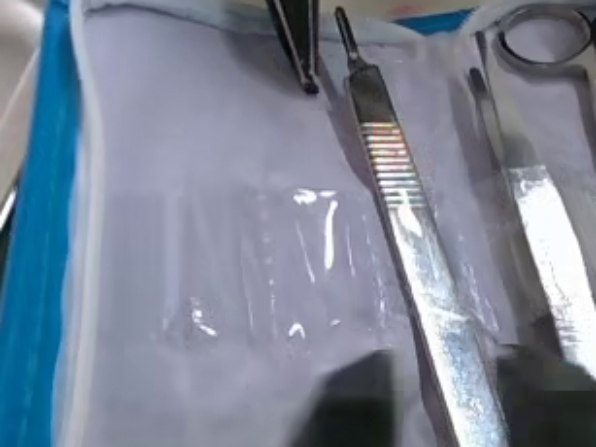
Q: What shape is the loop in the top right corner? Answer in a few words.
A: A rounded ring
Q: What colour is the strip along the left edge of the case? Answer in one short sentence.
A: The strip is bright blue.
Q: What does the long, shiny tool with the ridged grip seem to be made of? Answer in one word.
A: Metal
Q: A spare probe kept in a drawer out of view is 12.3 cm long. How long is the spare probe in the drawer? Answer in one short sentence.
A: The spare probe is 12.3 cm long.
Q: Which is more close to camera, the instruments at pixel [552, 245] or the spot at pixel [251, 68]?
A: the instruments at pixel [552, 245]
